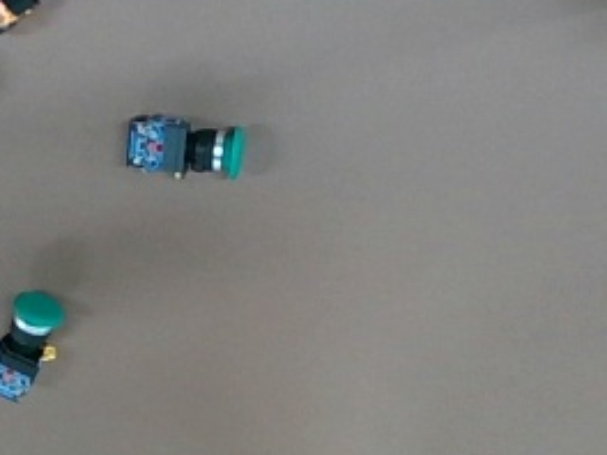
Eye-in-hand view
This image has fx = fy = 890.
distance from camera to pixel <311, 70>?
Approximately 61.8 cm.
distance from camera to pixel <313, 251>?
Approximately 66.0 cm.
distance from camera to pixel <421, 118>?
Approximately 63.2 cm.
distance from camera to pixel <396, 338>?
Approximately 68.4 cm.
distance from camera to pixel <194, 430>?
Approximately 70.3 cm.
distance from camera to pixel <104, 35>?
Approximately 60.4 cm.
